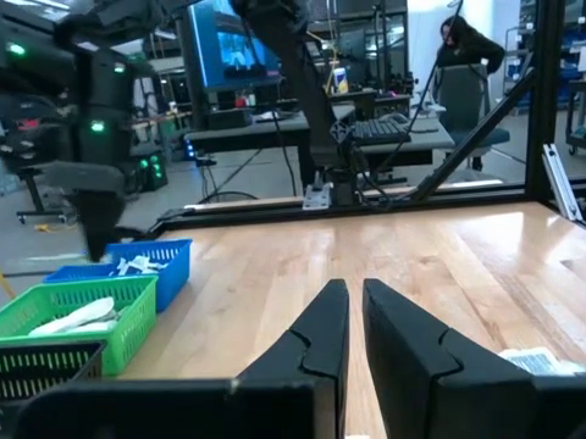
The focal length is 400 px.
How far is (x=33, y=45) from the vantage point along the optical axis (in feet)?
1.123

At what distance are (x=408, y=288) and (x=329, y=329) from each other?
42.5cm

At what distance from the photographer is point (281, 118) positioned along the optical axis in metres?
1.221

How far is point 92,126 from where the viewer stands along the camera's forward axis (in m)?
0.380

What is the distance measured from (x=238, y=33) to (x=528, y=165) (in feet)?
3.150

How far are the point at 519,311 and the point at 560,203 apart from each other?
0.359 meters

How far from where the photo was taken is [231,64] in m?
1.235

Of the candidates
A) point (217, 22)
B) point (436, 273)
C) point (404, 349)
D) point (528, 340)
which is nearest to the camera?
point (404, 349)

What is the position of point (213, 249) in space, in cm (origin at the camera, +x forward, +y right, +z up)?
(67.5, -13.4, -5.1)

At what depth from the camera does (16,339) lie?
359 millimetres

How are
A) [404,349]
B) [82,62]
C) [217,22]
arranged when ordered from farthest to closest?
[217,22], [82,62], [404,349]

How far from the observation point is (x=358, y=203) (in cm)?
77.1

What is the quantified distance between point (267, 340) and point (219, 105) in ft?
3.128

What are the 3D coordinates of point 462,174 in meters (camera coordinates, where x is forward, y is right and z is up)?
(0.848, 0.372, 0.098)

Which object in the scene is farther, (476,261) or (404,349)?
(476,261)

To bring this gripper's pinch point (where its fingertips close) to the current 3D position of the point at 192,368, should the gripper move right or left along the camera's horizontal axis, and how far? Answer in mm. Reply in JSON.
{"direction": "left", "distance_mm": 111}

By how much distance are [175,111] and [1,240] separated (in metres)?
2.135

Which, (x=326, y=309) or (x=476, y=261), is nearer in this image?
(x=326, y=309)

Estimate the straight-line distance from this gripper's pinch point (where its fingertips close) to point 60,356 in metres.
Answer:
0.339

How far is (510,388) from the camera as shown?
0.037 metres

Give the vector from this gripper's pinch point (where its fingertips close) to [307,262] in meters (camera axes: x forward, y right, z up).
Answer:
(0.471, 0.005, -0.043)

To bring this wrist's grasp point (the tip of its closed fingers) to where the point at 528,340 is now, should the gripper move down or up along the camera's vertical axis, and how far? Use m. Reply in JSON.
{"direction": "down", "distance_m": 0.092}

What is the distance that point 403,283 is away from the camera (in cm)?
48.3

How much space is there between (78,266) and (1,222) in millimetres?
4909

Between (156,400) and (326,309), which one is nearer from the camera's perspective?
(156,400)

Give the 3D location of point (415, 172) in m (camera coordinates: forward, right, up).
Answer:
(1.101, 0.348, 0.133)

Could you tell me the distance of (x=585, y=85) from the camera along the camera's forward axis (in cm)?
333.5
